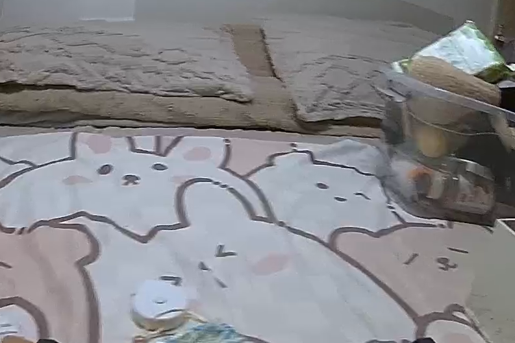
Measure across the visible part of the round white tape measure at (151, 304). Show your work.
Real size ≈ 5.3 cm
Endpoints: (131, 304), (190, 304)
Size in the image = 190 − 131 = 59 px
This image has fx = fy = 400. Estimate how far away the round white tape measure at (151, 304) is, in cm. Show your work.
Depth = focal length × real size / size in the image = 400 × 5.3 / 59 = 35.9 cm
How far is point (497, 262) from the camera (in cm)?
34.3
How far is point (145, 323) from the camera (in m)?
0.334
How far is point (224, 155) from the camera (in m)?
0.675
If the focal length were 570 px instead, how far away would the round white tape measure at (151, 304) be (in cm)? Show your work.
Depth = focal length × real size / size in the image = 570 × 5.3 / 59 = 51.2 cm
